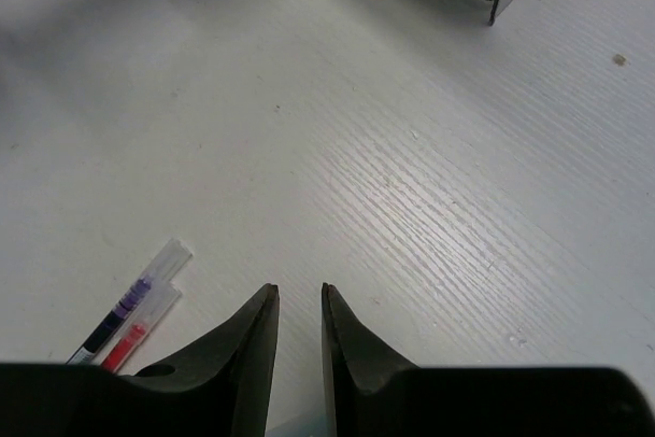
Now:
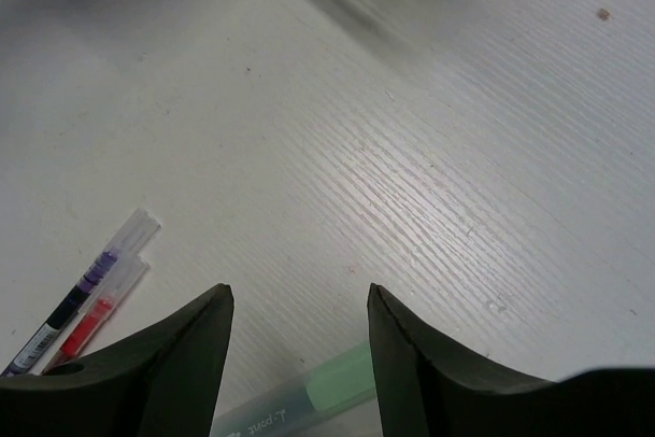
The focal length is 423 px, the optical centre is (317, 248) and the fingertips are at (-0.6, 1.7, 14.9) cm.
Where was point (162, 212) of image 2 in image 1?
[194, 242]
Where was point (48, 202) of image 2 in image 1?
[85, 230]
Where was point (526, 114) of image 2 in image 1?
[545, 154]
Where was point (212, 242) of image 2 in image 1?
[242, 272]
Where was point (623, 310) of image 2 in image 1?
[640, 345]
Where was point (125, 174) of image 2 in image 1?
[158, 205]
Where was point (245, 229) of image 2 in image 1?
[274, 260]
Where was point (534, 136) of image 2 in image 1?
[552, 175]
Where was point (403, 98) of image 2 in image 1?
[427, 136]
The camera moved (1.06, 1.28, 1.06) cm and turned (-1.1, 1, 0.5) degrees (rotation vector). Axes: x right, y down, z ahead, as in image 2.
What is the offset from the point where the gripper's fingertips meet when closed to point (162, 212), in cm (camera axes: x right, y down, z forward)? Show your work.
Match in image 1: (194, 242)
Lens distortion: small
Without the rotation = (194, 242) rotated by (1.1, -1, -0.5) degrees = (186, 235)
Disparity in x = 186 - 162 = 24 px
Pixels from centre = 186 - 317 = -131 px
Depth = (focal length * move right - pixels from centre * move ahead) / disparity = (423 * 1.06 - (-131) * 1.06) / 24 = (448.38 - (-138.86)) / 24 = 587.24 / 24 = 24.5 cm
Right of the camera = (x - centre x) * depth / focal length = (162 - 317) * 24.5 / 423 = -9.0 cm
Down from the camera = (y - centre y) * depth / focal length = (212 - 248) * 24.5 / 423 = -2.1 cm
From the fingertips = (right, down, depth) - fingertips = (-9.0, -2.1, 24.5) - (-0.6, 1.7, 14.9) = (-8.4, -3.8, 9.6) cm
Is that point where the fingertips would close? no
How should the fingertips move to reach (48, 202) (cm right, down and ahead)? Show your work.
Match in image 1: (85, 230)
Lens distortion: small
Without the rotation = (85, 230) rotated by (1.1, -1, -0.5) degrees = (75, 224)
Disparity in x = 75 - 48 = 27 px
Pixels from centre = 75 - 317 = -242 px
Depth = (focal length * move right - pixels from centre * move ahead) / disparity = (423 * 1.06 - (-242) * 1.06) / 27 = (448.38 - (-256.52)) / 27 = 704.9 / 27 = 26.1 cm
Right of the camera ~ -16.8 cm
Down from the camera ~ -2.9 cm
From the fingertips = (right, down, depth) - fingertips = (-16.8, -2.9, 26.1) - (-0.6, 1.7, 14.9) = (-16.2, -4.6, 11.2) cm
Is that point where the fingertips would close? no
